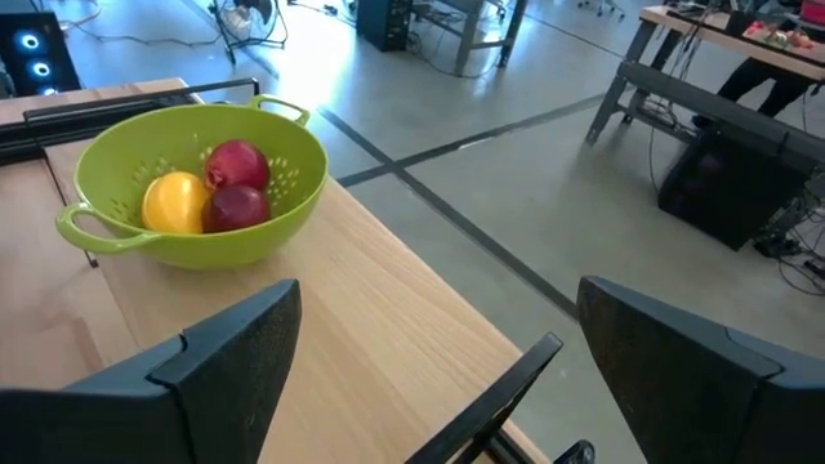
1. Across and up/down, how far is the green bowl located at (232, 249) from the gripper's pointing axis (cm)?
left by 11.3 cm / down by 3.9 cm
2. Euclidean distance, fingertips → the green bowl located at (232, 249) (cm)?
17.4 cm
